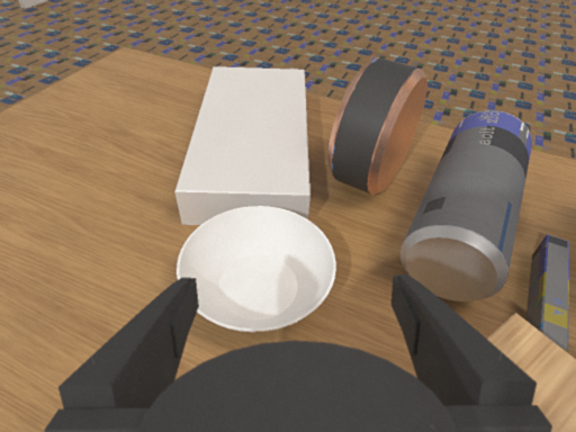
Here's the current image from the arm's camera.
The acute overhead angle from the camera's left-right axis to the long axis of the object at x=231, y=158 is 90 deg.
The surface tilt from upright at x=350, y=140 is 16 deg.
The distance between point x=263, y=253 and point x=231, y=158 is 6.9 cm.
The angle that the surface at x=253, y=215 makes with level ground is 60 deg.
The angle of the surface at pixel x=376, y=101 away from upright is 52 deg.
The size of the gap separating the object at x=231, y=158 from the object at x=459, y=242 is 6.0 cm.
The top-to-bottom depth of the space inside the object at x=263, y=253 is 2.2 cm.
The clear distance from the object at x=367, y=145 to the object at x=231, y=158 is 1.3 cm.
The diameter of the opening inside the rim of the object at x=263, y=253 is 8.0 cm.
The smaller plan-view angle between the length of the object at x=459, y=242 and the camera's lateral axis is 62 deg.
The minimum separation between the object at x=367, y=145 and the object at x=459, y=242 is 2.4 cm.
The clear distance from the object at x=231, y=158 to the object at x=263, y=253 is 0.6 cm.
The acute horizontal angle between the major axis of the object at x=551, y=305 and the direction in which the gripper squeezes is 63 deg.
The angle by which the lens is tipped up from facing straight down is 45 deg.
